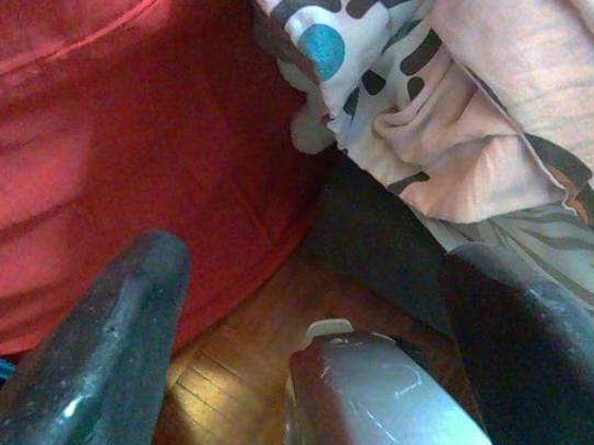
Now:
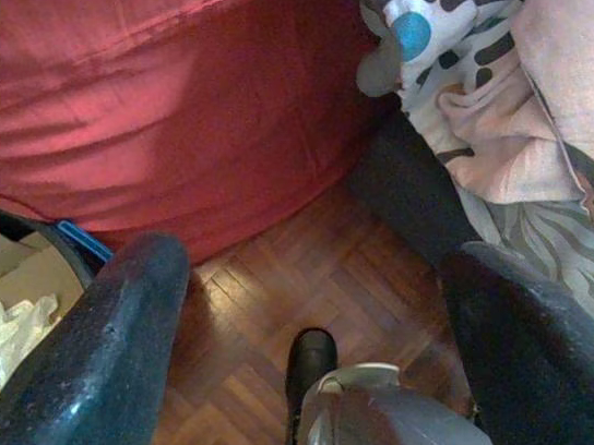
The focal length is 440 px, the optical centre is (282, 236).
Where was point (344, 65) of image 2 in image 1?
[275, 125]
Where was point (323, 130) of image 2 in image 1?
[269, 195]
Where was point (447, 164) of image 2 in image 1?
[401, 194]
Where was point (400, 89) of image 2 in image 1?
[329, 121]
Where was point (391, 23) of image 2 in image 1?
[297, 40]
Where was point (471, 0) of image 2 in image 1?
[379, 3]
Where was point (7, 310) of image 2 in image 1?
out of view
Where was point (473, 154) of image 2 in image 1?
[427, 177]
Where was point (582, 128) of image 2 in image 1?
[541, 113]
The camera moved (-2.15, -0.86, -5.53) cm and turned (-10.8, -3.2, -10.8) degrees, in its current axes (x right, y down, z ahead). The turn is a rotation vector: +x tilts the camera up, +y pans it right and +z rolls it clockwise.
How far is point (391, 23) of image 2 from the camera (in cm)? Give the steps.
In image 1: (297, 40)
Lens distortion: small
With the camera's turn undone = (297, 40) rotated by (10.8, 3.2, 10.8) degrees = (374, -61)
Shift in y = -61 − 23 = -84 px
Pixels from centre = -61 − 236 = -297 px
Depth = (focal length × move down − pixels from centre × move ahead) ÷ shift = (440 × (-0.86) − (-297) × (-5.53)) ÷ (-84) = (-378.4 − 1642.41) ÷ (-84) = -2020.81 ÷ (-84) = 24.1 cm
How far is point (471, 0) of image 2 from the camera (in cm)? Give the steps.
In image 1: (379, 3)
Lens distortion: small
With the camera's turn undone = (379, 3) rotated by (10.8, 3.2, 10.8) degrees = (476, -92)
Shift in y = -92 − 0 = -92 px
Pixels from centre = -92 − 236 = -328 px
Depth = (focal length × move down − pixels from centre × move ahead) ÷ shift = (440 × (-0.86) − (-328) × (-5.53)) ÷ (-92) = (-378.4 − 1813.84) ÷ (-92) = -2192.24 ÷ (-92) = 23.8 cm
